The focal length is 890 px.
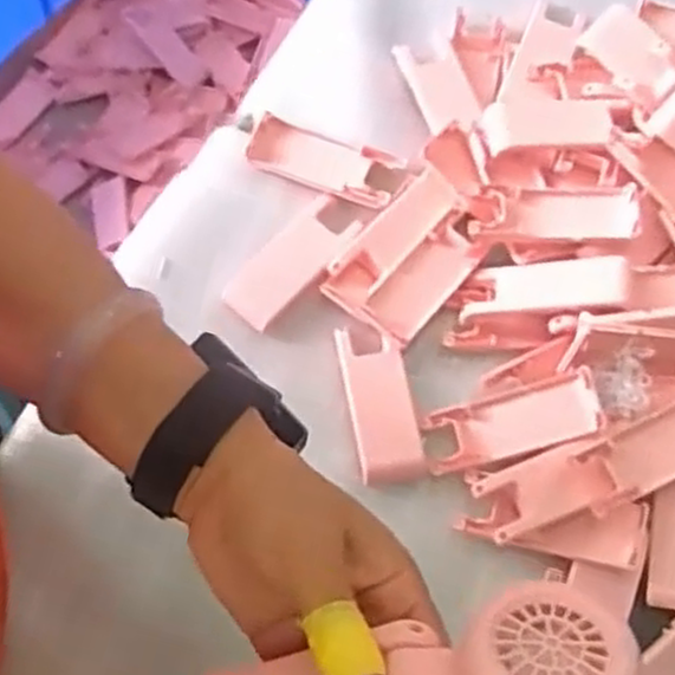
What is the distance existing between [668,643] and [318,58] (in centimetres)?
44.6

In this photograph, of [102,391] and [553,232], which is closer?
[102,391]

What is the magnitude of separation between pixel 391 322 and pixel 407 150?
124 millimetres

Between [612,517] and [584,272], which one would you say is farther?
[584,272]

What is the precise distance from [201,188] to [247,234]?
0.153ft

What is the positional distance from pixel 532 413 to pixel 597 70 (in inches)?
9.70

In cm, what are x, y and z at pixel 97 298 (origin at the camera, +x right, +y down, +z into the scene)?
(-10.1, -1.6, 37.3)

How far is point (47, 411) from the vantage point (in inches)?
14.91

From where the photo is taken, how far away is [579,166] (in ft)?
1.935

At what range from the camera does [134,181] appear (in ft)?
2.930

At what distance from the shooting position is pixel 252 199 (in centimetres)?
59.8

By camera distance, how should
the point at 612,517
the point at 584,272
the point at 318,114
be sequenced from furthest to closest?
the point at 318,114, the point at 584,272, the point at 612,517

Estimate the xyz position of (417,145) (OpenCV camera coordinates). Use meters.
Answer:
(0.053, -0.126, 0.599)

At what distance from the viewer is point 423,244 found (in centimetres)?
57.5

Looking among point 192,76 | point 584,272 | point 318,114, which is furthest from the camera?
point 192,76

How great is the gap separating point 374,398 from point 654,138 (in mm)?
244

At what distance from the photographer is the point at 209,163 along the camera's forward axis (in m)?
0.606

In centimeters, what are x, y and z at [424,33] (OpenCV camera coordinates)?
(6.1, -21.3, 64.3)

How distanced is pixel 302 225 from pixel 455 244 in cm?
10.1

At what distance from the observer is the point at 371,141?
1.990 feet

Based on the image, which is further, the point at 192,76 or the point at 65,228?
the point at 192,76

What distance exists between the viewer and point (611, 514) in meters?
0.501

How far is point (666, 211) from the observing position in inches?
22.64
